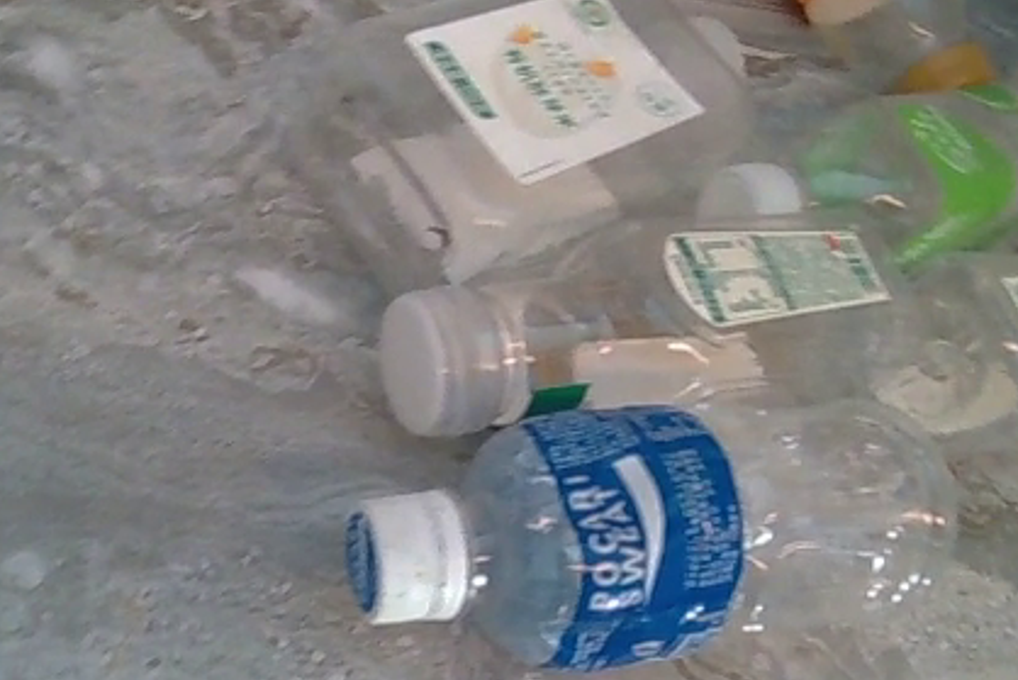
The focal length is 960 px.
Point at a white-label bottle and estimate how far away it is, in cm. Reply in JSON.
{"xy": [534, 106], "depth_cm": 28.9}
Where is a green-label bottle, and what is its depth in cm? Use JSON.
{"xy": [933, 159], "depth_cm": 32.8}
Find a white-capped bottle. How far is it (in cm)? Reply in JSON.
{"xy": [558, 349], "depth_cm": 25.9}
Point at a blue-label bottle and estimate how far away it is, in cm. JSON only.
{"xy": [619, 539], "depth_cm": 21.6}
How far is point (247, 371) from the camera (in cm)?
27.9
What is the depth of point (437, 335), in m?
0.25
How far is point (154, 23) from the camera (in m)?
0.33
